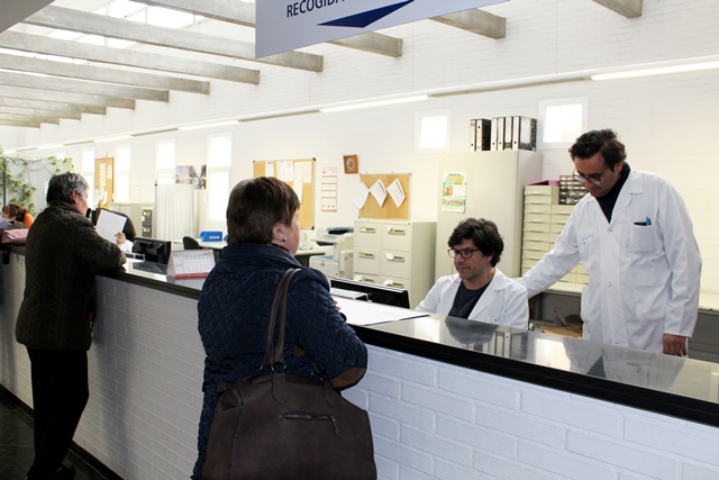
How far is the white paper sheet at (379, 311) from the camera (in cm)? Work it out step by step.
Opposite edges: (336, 303), (425, 315)
Actual size ≈ 31.0 cm
Size in the image = √((425 - 336)² + (315 - 303)²) = 90 px
Focal length ≈ 640 px
Depth = focal length · actual size / size in the image = 640 · 31.0 / 90 = 220.4 cm
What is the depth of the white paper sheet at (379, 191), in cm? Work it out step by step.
Opposite edges: (370, 186), (383, 204)
Actual size ≈ 26.6 cm
Size in the image = √((383 - 370)² + (204 - 186)²) = 22 px
Depth = focal length · actual size / size in the image = 640 · 26.6 / 22 = 773.8 cm
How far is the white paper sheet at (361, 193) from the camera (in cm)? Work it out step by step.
Opposite edges: (365, 185), (355, 206)
Actual size ≈ 29.3 cm
Size in the image = √((365 - 355)² + (206 - 185)²) = 23 px
Depth = focal length · actual size / size in the image = 640 · 29.3 / 23 = 815.3 cm
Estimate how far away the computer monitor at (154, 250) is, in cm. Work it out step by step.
Opposite edges: (132, 247), (170, 253)
Actual size ≈ 26.0 cm
Size in the image = √((170 - 132)² + (253 - 247)²) = 38 px
Depth = focal length · actual size / size in the image = 640 · 26.0 / 38 = 437.9 cm
